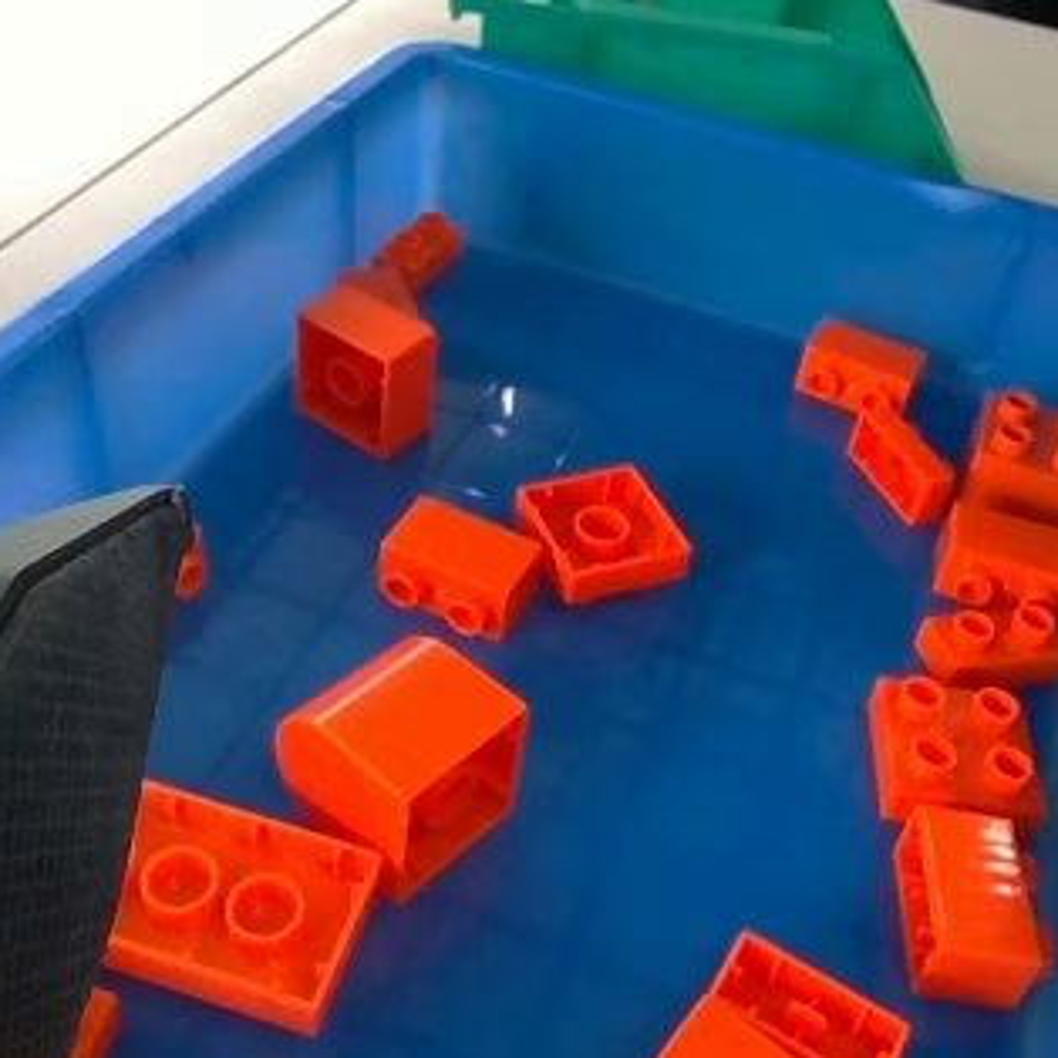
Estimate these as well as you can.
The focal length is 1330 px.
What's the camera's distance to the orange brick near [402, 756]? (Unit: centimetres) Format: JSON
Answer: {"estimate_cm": 21.4}
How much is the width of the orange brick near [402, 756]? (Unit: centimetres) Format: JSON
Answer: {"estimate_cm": 3.6}
